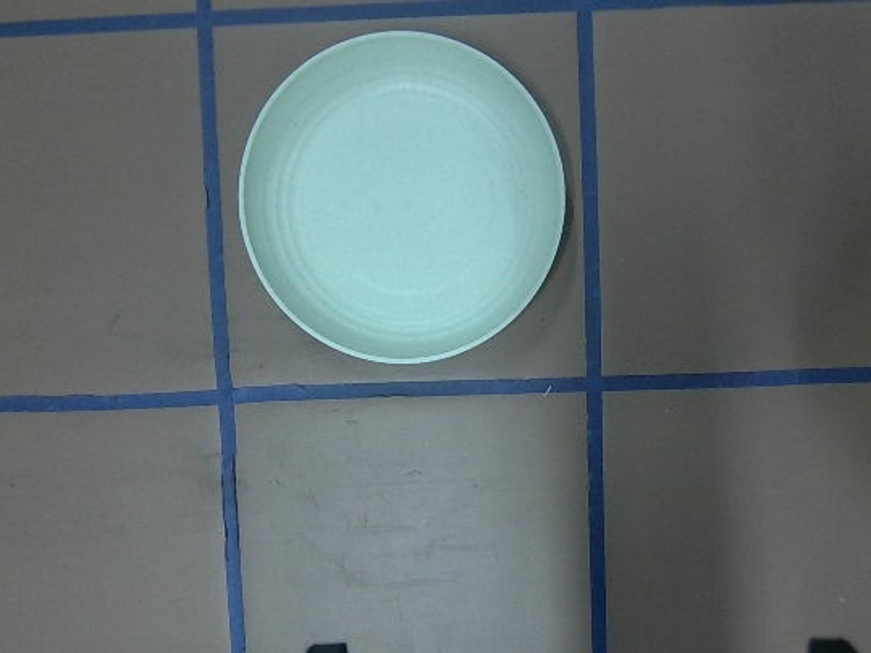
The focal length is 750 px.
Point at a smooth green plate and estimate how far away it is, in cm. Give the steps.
Location: (401, 186)
Edges: (402, 33), (402, 361)
Apparent span = 361 − 33 = 328 px
Actual span ≈ 19.8 cm
Distance from the camera = focal length × actual span / apparent span = 750 × 19.8 / 328 = 45.3 cm
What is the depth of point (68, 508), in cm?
50.0
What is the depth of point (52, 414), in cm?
49.6
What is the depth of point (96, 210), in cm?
48.6
